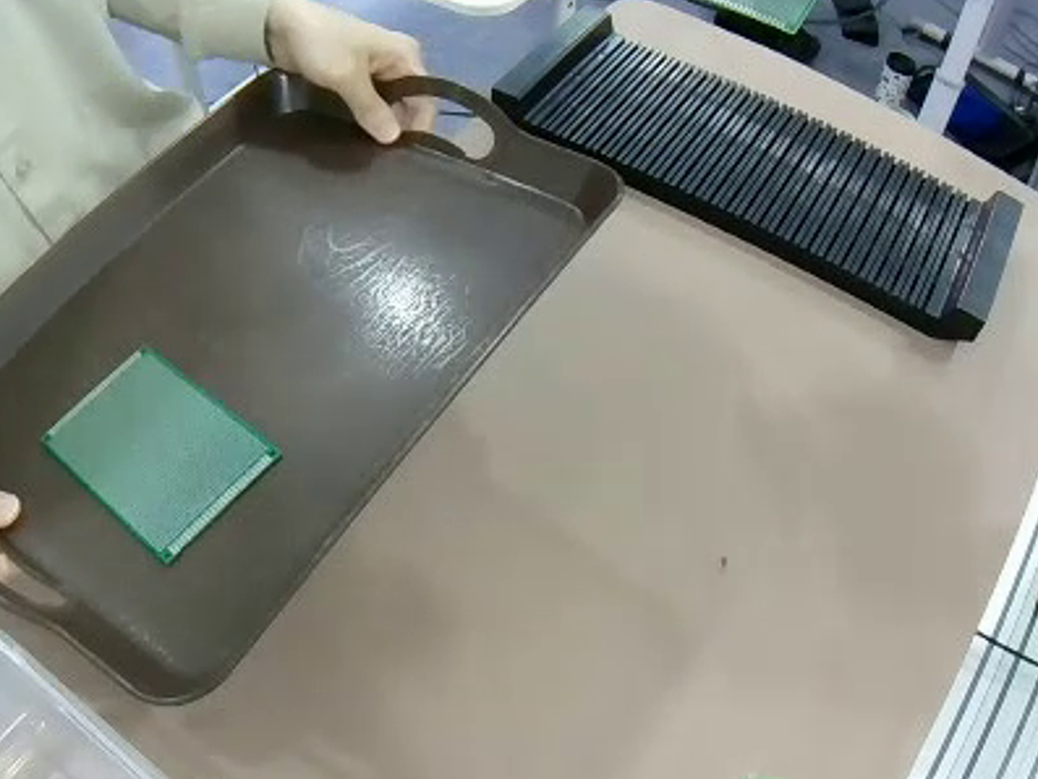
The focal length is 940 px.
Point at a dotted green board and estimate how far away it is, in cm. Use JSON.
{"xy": [147, 440], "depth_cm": 52.6}
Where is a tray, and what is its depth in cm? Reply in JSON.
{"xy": [328, 281], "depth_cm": 58.0}
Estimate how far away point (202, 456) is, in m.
0.520
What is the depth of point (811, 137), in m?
0.809
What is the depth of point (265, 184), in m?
0.625
